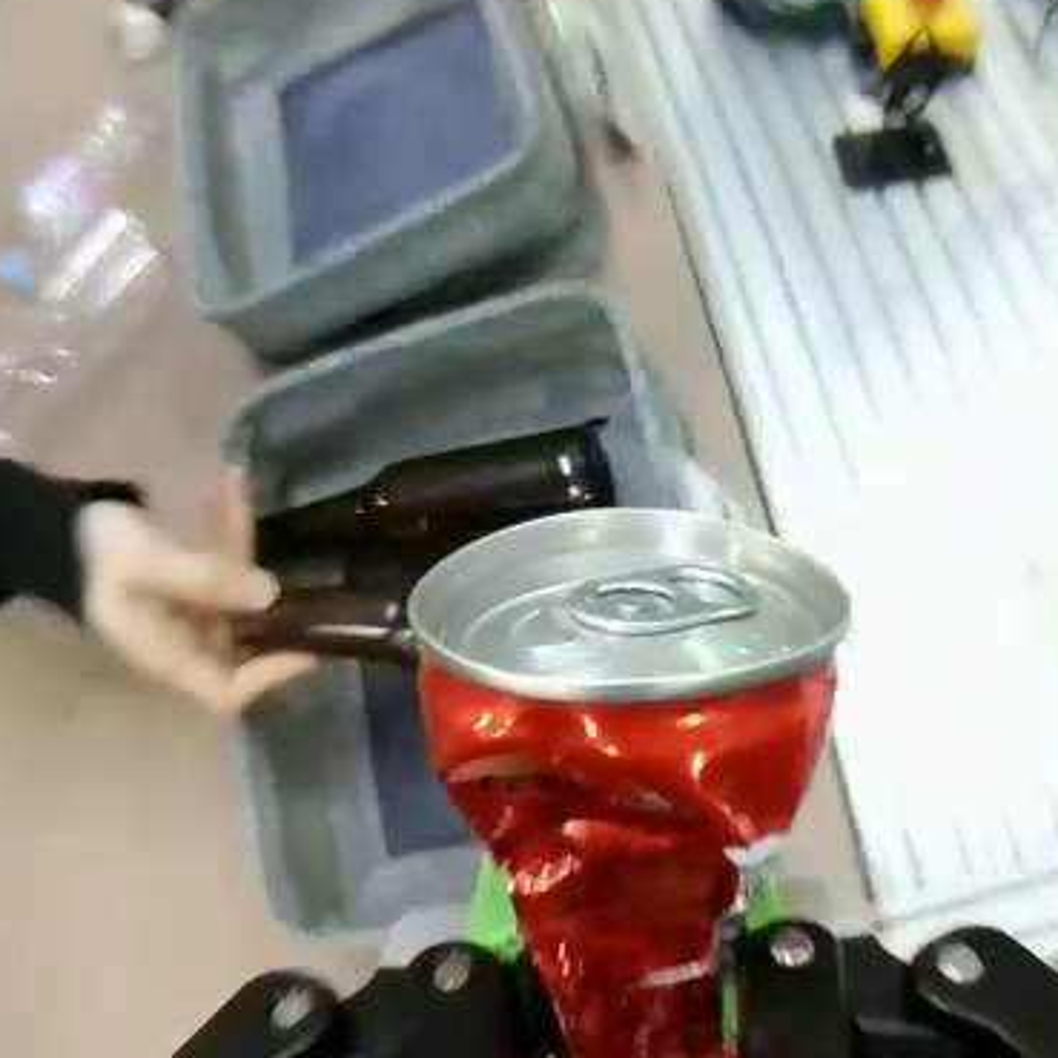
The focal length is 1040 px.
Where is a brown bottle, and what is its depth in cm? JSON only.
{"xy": [442, 497], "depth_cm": 51.0}
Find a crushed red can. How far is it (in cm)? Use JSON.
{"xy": [626, 666], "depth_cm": 11.5}
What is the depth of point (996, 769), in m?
0.585
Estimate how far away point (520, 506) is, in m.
0.504
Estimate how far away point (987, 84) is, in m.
0.726
